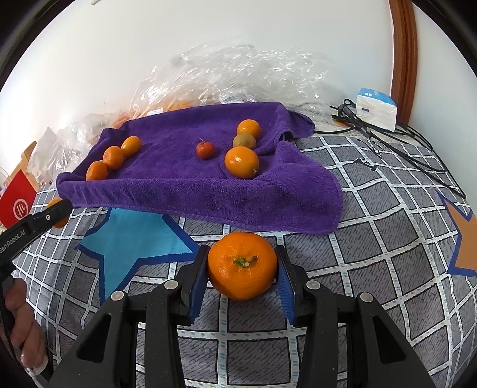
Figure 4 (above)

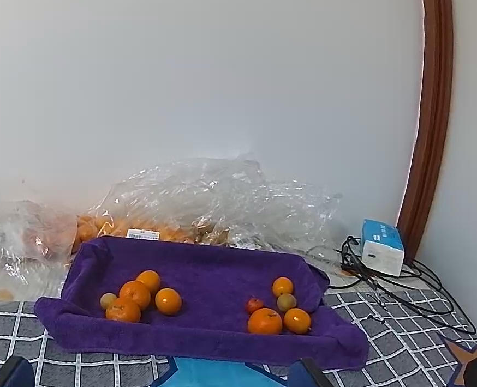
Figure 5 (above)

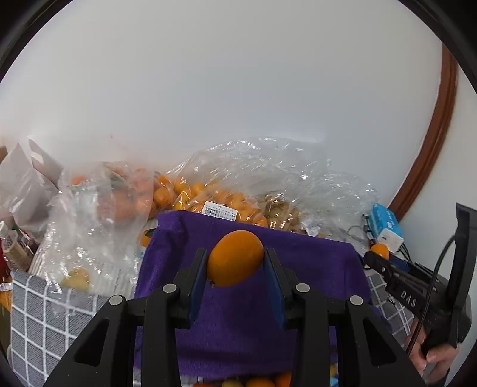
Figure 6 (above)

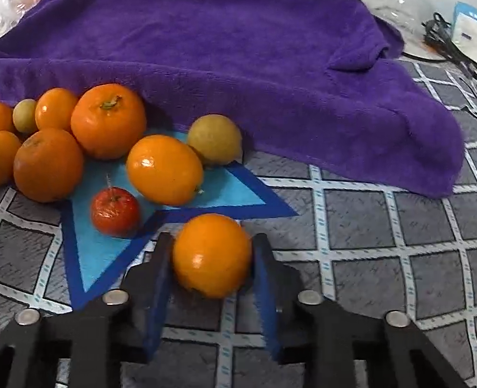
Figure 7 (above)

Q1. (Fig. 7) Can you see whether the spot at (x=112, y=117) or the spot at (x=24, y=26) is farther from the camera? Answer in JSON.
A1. {"result": "spot at (x=24, y=26)"}

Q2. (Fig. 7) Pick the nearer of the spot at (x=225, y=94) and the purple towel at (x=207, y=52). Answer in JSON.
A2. {"result": "spot at (x=225, y=94)"}

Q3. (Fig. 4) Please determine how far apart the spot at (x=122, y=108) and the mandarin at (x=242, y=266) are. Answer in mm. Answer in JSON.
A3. {"result_mm": 577}

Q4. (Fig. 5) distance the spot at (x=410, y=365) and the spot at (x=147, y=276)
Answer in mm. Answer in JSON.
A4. {"result_mm": 386}

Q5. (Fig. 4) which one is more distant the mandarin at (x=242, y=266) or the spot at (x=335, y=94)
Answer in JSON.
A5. {"result": "spot at (x=335, y=94)"}

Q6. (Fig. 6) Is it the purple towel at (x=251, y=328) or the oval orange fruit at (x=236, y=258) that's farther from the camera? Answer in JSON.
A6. {"result": "purple towel"}

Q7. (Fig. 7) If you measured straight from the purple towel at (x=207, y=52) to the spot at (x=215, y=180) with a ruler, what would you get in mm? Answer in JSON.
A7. {"result_mm": 122}

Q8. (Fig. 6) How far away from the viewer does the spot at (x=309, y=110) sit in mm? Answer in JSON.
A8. {"result_mm": 310}

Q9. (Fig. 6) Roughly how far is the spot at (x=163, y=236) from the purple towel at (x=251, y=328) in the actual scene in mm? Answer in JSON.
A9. {"result_mm": 159}

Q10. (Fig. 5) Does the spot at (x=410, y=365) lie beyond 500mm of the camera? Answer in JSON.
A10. {"result": false}

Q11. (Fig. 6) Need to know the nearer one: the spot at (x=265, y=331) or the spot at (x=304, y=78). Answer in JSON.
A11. {"result": "spot at (x=265, y=331)"}

